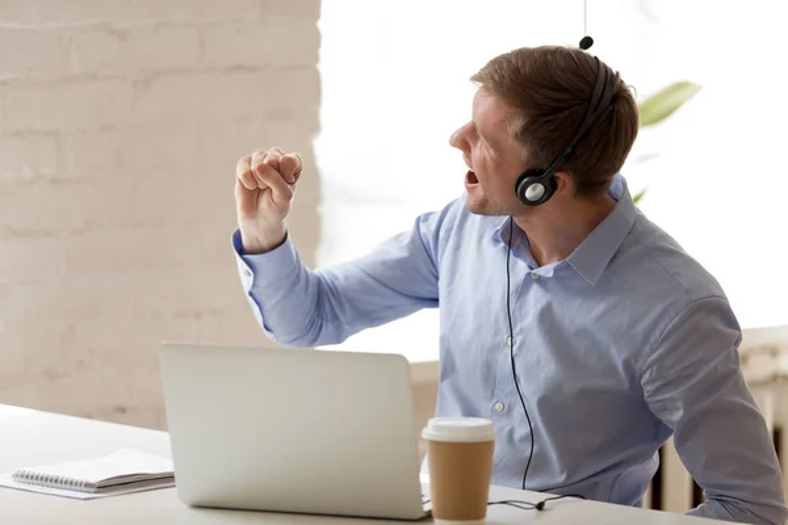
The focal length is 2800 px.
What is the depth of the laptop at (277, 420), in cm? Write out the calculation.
Opposite edges: (167, 425), (417, 437)
True size ≈ 31.5 cm
Size in the image = √((417 − 167)² + (437 − 425)²) = 250 px
Distance from the camera = focal length × true size / size in the image = 2800 × 31.5 / 250 = 352.8 cm
